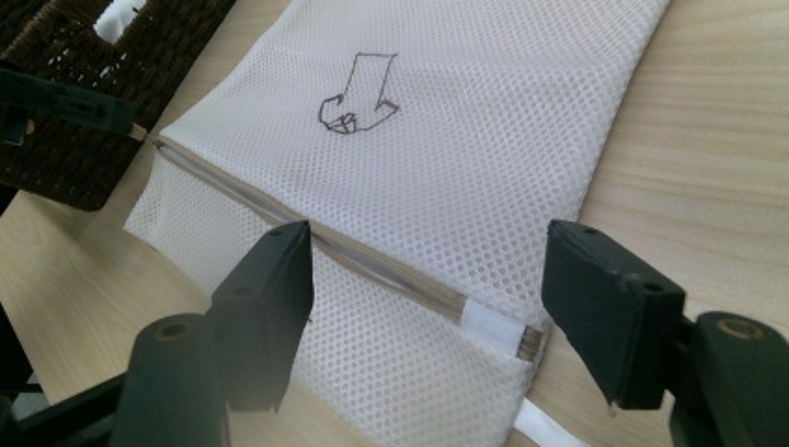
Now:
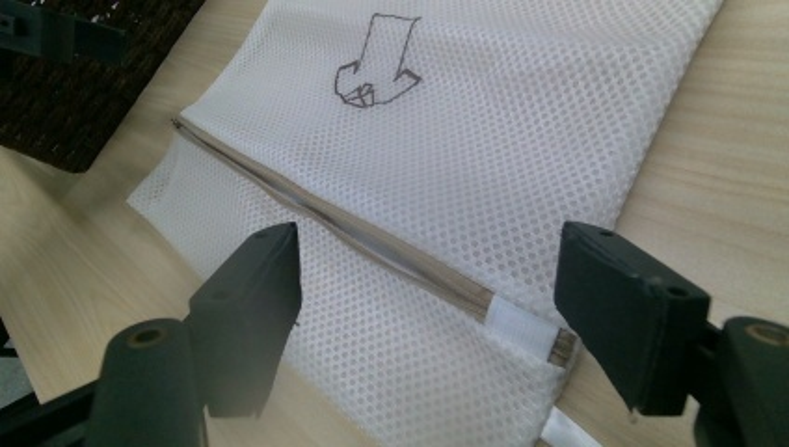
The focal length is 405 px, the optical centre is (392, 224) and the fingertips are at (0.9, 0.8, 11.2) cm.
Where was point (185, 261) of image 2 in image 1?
[189, 280]
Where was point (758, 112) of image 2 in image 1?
[692, 120]
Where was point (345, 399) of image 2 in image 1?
[339, 402]
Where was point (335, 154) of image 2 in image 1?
[319, 176]
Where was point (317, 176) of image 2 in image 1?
[303, 196]
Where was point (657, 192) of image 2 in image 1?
[610, 197]
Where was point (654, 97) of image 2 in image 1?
[600, 113]
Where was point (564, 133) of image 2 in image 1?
[525, 149]
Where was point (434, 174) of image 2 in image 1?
[411, 191]
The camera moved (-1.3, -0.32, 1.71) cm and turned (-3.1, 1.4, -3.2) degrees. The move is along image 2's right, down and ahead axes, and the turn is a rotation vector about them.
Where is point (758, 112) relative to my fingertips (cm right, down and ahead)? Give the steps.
Match in image 1: (692, 120)
Lens distortion: small
Corrected for the turn = (692, 120) rotated by (3.1, -1.4, 3.2) degrees = (687, 115)
Disparity in x = 687 − 758 = -71 px
Pixels from centre = 687 − 392 = 295 px
Depth = (focal length × move right − pixels from centre × move ahead) ÷ disparity = (405 × (-1.3) − 295 × 1.71) ÷ (-71) = (-526.5 − 504.45) ÷ (-71) = -1030.95 ÷ (-71) = 14.5 cm
Right of the camera = (x − centre x) × depth ÷ focal length = (758 − 392) × 14.5 ÷ 405 = 13.1 cm
Down from the camera = (y − centre y) × depth ÷ focal length = (112 − 224) × 14.5 ÷ 405 = -4.0 cm
From the fingertips = (right, down, depth) − fingertips = (13.1, -4.0, 14.5) − (0.9, 0.8, 11.2) = (12.2, -4.8, 3.3) cm
Is that point where the fingertips would close? no
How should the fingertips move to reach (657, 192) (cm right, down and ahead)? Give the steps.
Match in image 1: (610, 197)
Lens distortion: small
Corrected for the turn = (610, 197) rotated by (3.1, -1.4, 3.2) degrees = (600, 187)
Disparity in x = 600 − 657 = -57 px
Pixels from centre = 600 − 392 = 208 px
Depth = (focal length × move right − pixels from centre × move ahead) ÷ disparity = (405 × (-1.3) − 208 × 1.71) ÷ (-57) = (-526.5 − 355.68) ÷ (-57) = -882.18 ÷ (-57) = 15.5 cm
Right of the camera = (x − centre x) × depth ÷ focal length = (657 − 392) × 15.5 ÷ 405 = 10.1 cm
Down from the camera = (y − centre y) × depth ÷ focal length = (192 − 224) × 15.5 ÷ 405 = -1.2 cm
From the fingertips = (right, down, depth) − fingertips = (10.1, -1.2, 15.5) − (0.9, 0.8, 11.2) = (9.2, -2.0, 4.3) cm
Is that point where the fingertips would close? no
